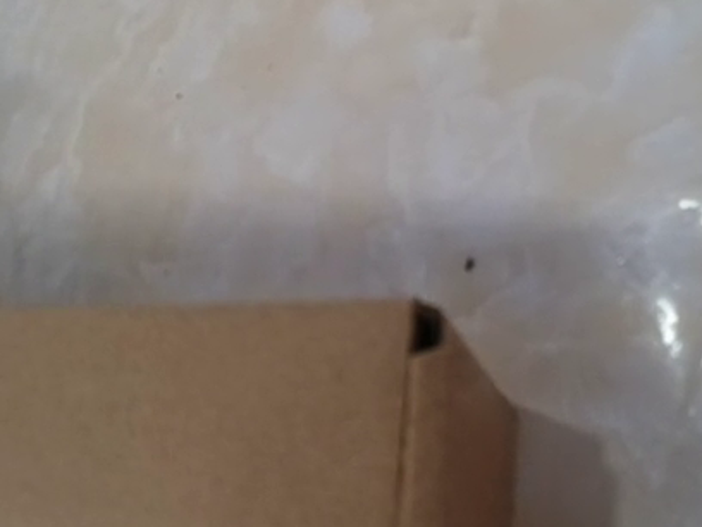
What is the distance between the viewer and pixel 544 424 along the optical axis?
0.15 m

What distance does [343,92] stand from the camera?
0.650ft

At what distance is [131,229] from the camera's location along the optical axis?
0.737ft

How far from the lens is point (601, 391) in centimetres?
14.4

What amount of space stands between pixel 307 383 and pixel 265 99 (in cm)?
11.6

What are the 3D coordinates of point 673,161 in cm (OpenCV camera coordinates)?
(5.7, -1.8, 14.9)

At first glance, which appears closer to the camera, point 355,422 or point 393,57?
point 355,422

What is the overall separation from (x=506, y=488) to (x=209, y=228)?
0.332 ft

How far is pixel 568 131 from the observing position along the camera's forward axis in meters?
0.16

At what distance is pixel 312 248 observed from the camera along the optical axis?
189 mm

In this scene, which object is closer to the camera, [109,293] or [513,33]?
[513,33]

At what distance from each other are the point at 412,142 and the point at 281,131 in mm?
37

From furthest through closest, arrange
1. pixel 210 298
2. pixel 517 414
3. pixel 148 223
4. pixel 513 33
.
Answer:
pixel 148 223 > pixel 210 298 > pixel 513 33 > pixel 517 414

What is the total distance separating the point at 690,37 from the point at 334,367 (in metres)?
0.10

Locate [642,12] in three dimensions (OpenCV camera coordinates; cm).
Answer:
(5.7, -4.9, 16.1)

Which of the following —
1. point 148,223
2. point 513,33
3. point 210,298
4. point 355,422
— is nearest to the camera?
point 355,422

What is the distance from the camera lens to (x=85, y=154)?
0.811 ft

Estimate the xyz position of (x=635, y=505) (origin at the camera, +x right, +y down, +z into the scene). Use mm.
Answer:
(46, 39, 135)

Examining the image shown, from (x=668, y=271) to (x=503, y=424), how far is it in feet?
0.13

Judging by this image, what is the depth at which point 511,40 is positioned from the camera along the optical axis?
0.18m

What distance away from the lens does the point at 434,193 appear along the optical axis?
0.576ft

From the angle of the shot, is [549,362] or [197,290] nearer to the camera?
[549,362]

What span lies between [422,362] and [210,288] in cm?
10.5
